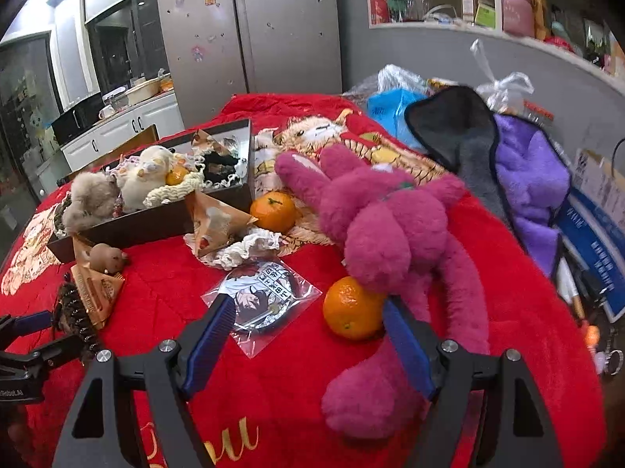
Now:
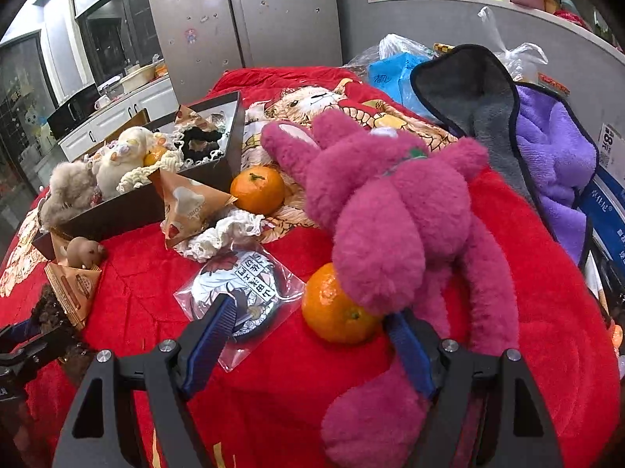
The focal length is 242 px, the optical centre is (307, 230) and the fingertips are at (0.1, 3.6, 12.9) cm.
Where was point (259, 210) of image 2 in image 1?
[275, 229]
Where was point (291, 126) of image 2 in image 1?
[302, 157]
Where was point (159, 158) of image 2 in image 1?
[182, 178]
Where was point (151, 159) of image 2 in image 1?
[173, 178]
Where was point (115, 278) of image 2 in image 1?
[140, 283]
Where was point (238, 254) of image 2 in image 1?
[259, 264]
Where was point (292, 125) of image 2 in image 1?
[302, 156]
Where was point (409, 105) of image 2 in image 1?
[402, 138]
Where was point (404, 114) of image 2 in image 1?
[398, 147]
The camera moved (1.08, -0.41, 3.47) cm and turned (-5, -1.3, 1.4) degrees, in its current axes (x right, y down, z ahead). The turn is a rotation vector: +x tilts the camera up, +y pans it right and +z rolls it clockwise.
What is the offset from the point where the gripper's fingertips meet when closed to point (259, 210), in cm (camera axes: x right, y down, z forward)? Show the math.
Match in image 1: (275, 229)
Lens distortion: small
Corrected for the turn = (275, 229) rotated by (5, 1.3, -1.4) degrees = (280, 209)
Shift in x = 280 - 259 = 21 px
Pixels from centre = 280 - 307 = -27 px
Depth = (focal length * move right - pixels from centre * move ahead) / shift = (242 * 1.08 - (-27) * 3.47) / 21 = (261.36 - (-93.69)) / 21 = 355.05 / 21 = 16.9 cm
Right of the camera = (x - centre x) * depth / focal length = (259 - 307) * 16.9 / 242 = -3.4 cm
Down from the camera = (y - centre y) * depth / focal length = (210 - 230) * 16.9 / 242 = -1.4 cm
Offset = (right, down, depth) - fingertips = (-3.4, -1.4, 16.9) - (0.1, 3.6, 12.9) = (-3.5, -5.0, 4.0) cm
Would the fingertips close on that exact spot? no
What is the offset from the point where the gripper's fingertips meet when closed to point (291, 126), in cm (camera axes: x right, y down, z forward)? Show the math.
Match in image 1: (302, 157)
Lens distortion: small
Corrected for the turn = (302, 157) rotated by (5, 1.3, -1.4) degrees = (305, 133)
Shift in x = 305 - 291 = 14 px
Pixels from centre = 305 - 307 = -2 px
Depth = (focal length * move right - pixels from centre * move ahead) / shift = (242 * 1.08 - (-2) * 3.47) / 14 = (261.36 - (-6.94)) / 14 = 268.3 / 14 = 19.2 cm
Right of the camera ≈ -1.4 cm
Down from the camera ≈ -8.8 cm
Offset = (right, down, depth) - fingertips = (-1.4, -8.8, 19.2) - (0.1, 3.6, 12.9) = (-1.5, -12.4, 6.3) cm
Would the fingertips close on that exact spot? no
